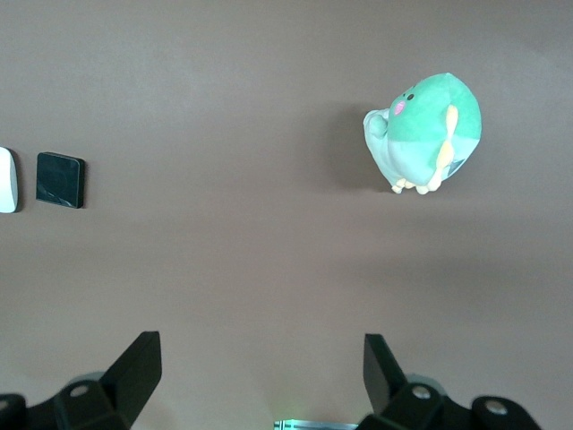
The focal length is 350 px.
Euclidean distance pixel x=340, y=62 to pixel x=116, y=146 (metres) ... 0.39
depth margin pixel x=118, y=210 over pixel x=107, y=409 (metres) ... 0.49
sensor-to-pixel x=205, y=197 distance (metres) ... 0.58
farther target (pixel x=340, y=62, pixel x=55, y=292) ... pixel x=55, y=292
pixel x=116, y=146 depth (from camera) (metres) ... 0.57
